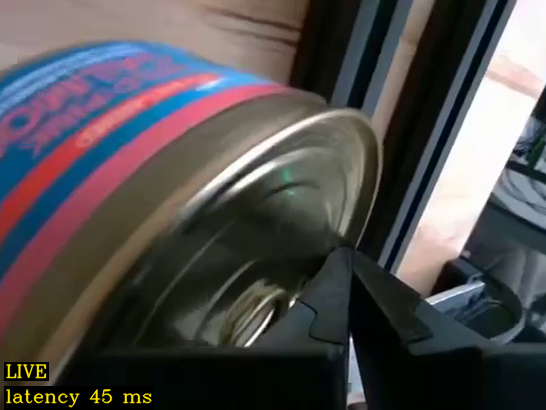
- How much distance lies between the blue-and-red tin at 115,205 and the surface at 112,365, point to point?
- 0.027 m
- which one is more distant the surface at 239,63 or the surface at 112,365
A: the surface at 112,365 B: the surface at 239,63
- B
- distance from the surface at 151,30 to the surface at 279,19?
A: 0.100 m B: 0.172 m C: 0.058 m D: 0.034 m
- D
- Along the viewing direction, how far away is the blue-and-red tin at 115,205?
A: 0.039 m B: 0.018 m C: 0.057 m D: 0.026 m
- C
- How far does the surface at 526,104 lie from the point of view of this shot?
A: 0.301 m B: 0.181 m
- B
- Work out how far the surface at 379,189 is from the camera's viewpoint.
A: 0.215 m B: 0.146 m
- B
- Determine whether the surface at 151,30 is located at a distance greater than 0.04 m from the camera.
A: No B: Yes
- B
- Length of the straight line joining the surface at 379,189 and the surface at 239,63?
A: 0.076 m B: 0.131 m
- A
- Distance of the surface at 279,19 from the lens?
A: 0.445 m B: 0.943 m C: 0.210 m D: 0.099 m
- D
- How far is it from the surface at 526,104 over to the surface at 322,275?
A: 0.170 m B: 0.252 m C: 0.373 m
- A
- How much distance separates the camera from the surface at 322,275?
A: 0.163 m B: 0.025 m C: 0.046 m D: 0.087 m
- D
